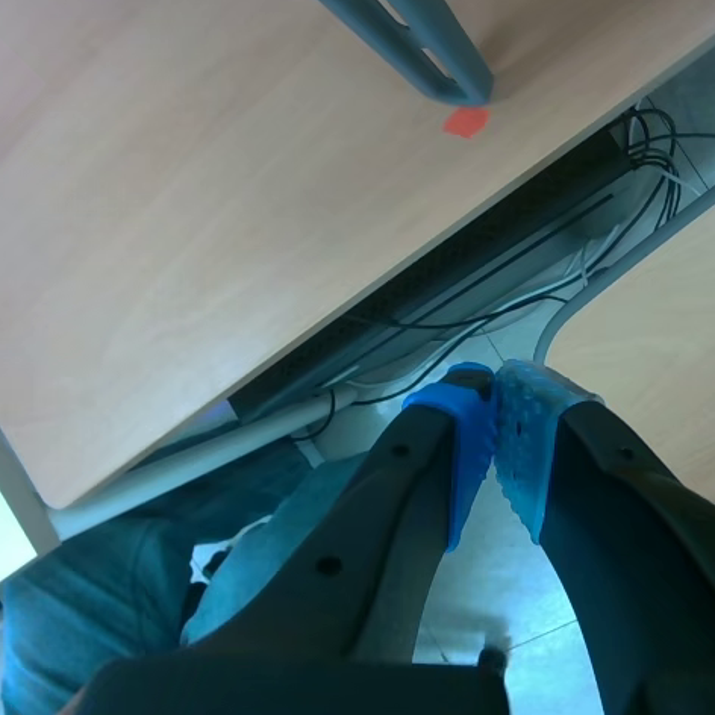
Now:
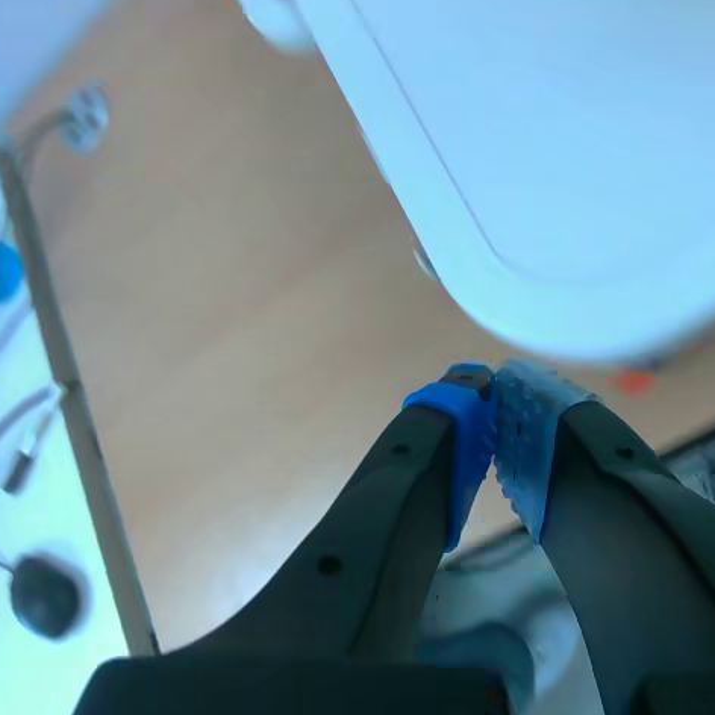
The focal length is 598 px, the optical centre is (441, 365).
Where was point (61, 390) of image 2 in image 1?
out of view
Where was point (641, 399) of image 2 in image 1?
[476, 139]
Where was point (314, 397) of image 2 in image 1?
[141, 188]
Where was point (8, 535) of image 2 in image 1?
out of view
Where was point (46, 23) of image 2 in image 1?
out of view
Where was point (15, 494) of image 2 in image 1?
out of view
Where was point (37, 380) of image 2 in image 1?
out of view
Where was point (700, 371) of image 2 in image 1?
[533, 101]
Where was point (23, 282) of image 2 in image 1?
out of view
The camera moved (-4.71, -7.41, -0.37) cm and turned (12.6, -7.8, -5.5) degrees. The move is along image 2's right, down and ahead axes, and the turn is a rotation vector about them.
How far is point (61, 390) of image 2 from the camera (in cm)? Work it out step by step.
Same point in image 1: out of view, so can't triangulate
Depth by eye ≈ 61.6 cm
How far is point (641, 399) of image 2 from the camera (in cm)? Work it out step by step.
Same point in image 1: (476, 139)
Lens distortion: small
Corrected for the turn = (476, 139) rotated by (-12.6, 7.8, 5.5) degrees = (570, 285)
Parallax in y = 285 − 399 = -114 px
Pixels from centre = 285 − 365 = -80 px
Depth = (focal length × move down − pixels from centre × move ahead) ÷ parallax = (598 × (-7.41) − (-80) × (-0.37)) ÷ (-114) = (-4431.18 − 29.6) ÷ (-114) = -4460.78 ÷ (-114) = 39.1 cm
